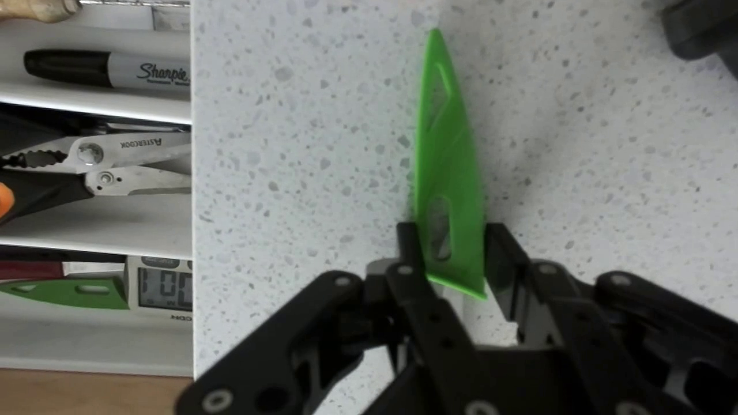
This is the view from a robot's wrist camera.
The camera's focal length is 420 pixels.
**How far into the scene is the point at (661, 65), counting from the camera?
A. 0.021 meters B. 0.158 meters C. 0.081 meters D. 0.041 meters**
B. 0.158 meters

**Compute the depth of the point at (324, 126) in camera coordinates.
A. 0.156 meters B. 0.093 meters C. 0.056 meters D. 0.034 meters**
A. 0.156 meters

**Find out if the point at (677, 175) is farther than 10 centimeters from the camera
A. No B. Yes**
B. Yes

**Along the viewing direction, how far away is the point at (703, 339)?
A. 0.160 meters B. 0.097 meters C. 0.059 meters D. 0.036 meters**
B. 0.097 meters

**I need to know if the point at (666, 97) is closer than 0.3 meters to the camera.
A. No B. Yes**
B. Yes

